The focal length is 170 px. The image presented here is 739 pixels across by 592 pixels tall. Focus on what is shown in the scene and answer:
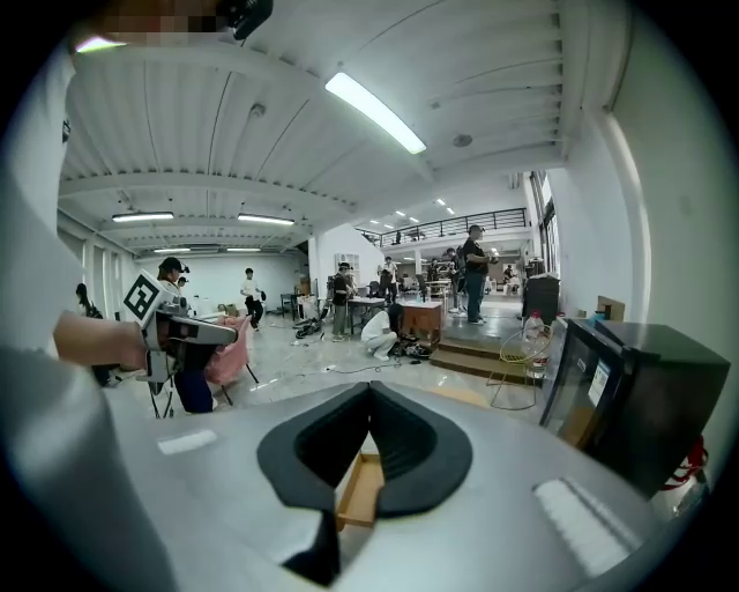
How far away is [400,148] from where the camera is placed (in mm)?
1747

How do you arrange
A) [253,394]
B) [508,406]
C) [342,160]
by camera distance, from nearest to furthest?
1. [508,406]
2. [253,394]
3. [342,160]

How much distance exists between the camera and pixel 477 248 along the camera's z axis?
265.4 centimetres

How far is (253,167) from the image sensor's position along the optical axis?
1857 mm

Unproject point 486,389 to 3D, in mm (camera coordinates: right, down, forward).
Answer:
(1282, 1025, 1552)

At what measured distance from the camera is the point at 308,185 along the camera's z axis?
2701mm

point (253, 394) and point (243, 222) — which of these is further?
point (243, 222)

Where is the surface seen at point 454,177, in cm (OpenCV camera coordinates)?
(130.3, -178.7, 221.1)

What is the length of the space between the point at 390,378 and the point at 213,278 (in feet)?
21.49

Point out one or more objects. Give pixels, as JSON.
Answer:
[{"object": "drawer", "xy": [360, 490]}]

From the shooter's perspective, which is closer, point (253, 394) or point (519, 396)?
point (519, 396)

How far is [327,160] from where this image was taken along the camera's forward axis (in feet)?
6.72

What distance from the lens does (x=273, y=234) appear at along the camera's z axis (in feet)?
16.75

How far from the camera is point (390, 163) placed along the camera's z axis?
2.23 m

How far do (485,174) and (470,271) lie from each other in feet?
5.14

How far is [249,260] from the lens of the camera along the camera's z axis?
18.356 feet

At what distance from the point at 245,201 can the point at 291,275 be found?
12.096ft

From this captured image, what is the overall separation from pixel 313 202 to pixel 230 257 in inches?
171.36
